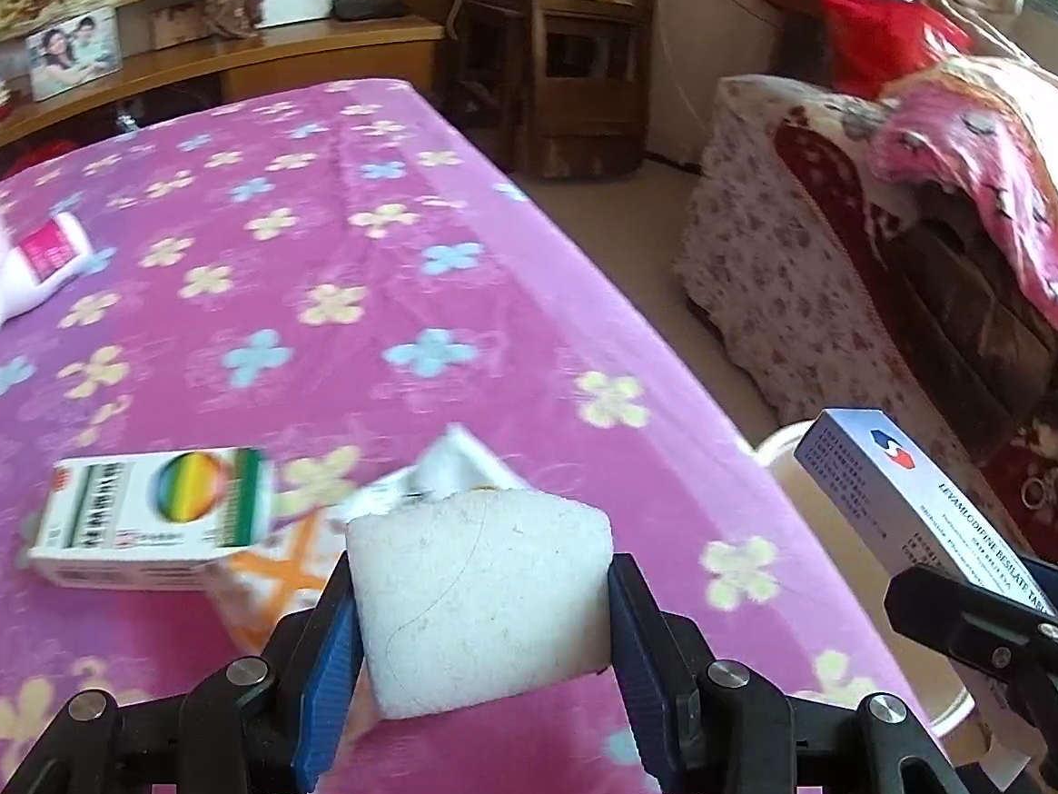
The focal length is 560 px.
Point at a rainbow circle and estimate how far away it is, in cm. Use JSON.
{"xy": [189, 485], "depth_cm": 19.5}
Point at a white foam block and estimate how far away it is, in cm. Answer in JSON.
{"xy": [481, 600], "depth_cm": 10.0}
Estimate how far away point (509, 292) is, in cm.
32.8
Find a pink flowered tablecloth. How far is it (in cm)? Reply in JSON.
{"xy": [404, 313], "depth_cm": 30.9}
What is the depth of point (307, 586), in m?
0.17
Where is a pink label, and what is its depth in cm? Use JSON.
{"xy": [51, 249], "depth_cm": 28.5}
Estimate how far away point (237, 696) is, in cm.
7.0
